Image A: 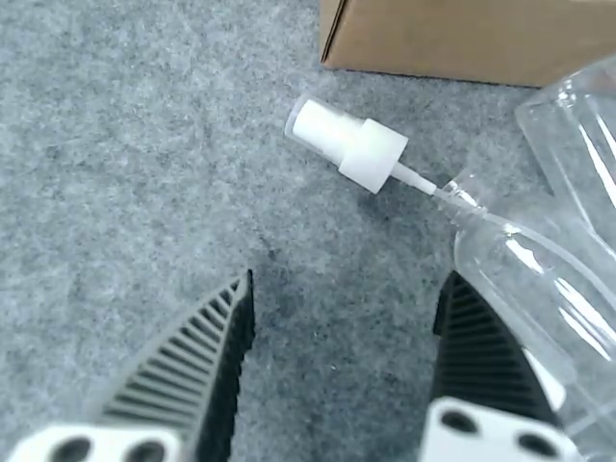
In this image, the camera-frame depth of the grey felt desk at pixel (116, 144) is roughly 14.8 centimeters.
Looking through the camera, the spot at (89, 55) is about 15.3 centimeters away.
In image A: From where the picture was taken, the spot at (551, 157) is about 16.1 centimeters away.
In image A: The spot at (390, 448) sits 13.8 centimeters from the camera.
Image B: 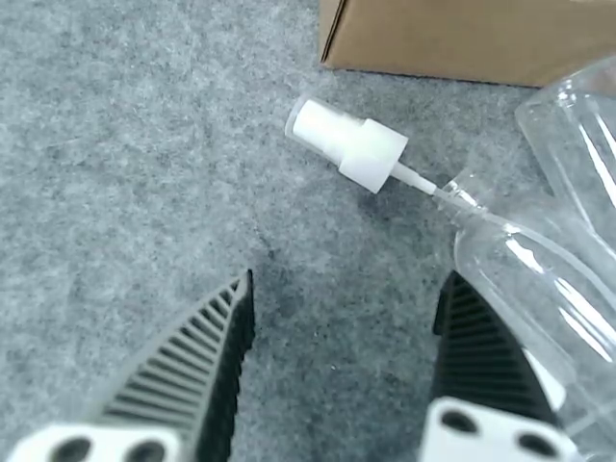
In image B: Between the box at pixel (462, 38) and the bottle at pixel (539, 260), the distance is 8.0 centimeters.
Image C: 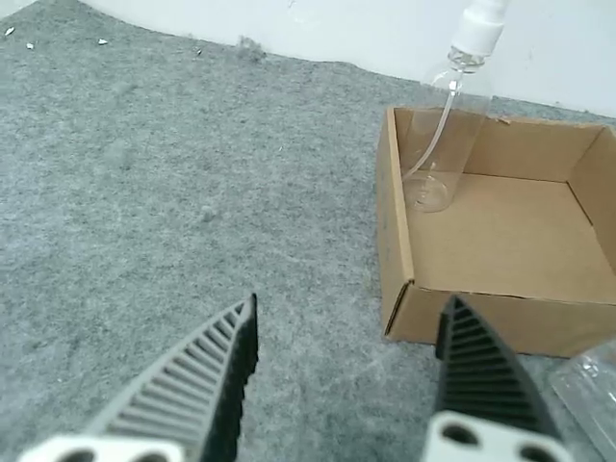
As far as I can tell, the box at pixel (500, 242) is 28.5 centimeters from the camera.
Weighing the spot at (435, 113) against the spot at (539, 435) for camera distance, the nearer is the spot at (539, 435).
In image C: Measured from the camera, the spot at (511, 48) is 40.1 centimeters away.
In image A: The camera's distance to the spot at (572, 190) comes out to 15.9 centimeters.
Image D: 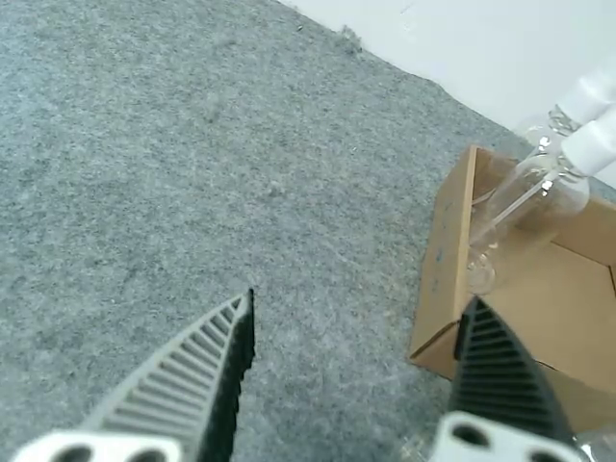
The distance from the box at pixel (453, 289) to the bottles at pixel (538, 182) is 8.6 centimeters.
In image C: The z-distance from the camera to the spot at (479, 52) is 23.7 centimeters.
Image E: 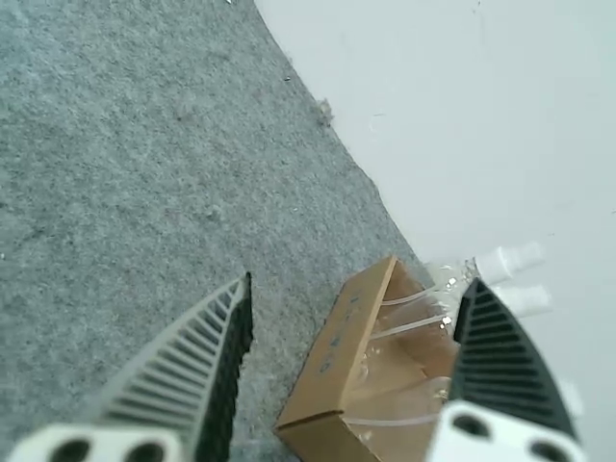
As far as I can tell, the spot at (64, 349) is 18.0 centimeters from the camera.
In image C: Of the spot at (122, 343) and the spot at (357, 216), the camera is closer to the spot at (122, 343).
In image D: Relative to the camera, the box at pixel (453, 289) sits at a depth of 22.7 centimeters.
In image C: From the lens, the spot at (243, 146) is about 33.7 centimeters away.
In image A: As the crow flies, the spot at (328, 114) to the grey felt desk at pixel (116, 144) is 7.2 centimeters.
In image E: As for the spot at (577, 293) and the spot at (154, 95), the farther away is the spot at (577, 293).
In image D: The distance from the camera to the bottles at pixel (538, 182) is 25.3 centimeters.
